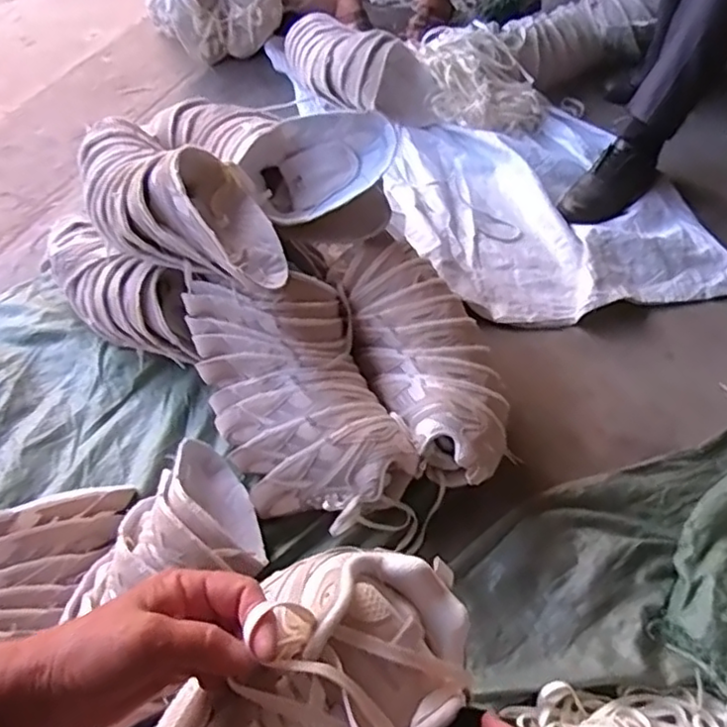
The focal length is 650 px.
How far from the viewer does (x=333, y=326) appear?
3.092ft

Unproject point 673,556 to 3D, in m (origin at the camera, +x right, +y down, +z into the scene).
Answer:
(0.399, 0.248, 0.833)

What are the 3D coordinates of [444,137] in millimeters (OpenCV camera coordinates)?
(186, -520, 1486)

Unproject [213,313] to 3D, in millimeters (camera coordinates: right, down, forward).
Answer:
(-216, -72, 930)

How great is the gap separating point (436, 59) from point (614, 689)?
135.8 cm

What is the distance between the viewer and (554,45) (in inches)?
63.11

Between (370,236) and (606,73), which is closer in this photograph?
(370,236)

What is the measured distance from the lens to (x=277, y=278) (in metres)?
0.869

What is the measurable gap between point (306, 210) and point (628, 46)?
1218 mm

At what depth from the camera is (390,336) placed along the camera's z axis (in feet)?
3.016

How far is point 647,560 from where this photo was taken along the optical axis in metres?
0.855

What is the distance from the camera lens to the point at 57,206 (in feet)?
4.540

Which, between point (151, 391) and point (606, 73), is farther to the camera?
point (606, 73)

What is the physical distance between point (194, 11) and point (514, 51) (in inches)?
32.71

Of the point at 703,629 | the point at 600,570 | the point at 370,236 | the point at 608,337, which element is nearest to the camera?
the point at 703,629

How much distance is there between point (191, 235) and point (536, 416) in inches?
23.11

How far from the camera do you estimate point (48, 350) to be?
1092 mm

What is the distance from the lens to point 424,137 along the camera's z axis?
4.896 ft

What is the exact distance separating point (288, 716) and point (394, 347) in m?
0.615

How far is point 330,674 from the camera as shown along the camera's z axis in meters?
0.344

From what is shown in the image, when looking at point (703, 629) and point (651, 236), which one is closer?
point (703, 629)

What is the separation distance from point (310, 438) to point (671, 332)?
705mm

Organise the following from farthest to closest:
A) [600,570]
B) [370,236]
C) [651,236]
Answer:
[651,236] → [370,236] → [600,570]
